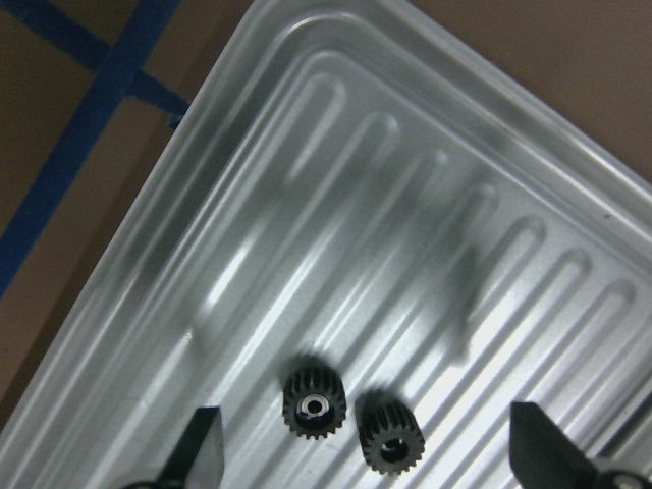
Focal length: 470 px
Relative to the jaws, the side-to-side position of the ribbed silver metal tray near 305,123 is 1.9 cm to the left.
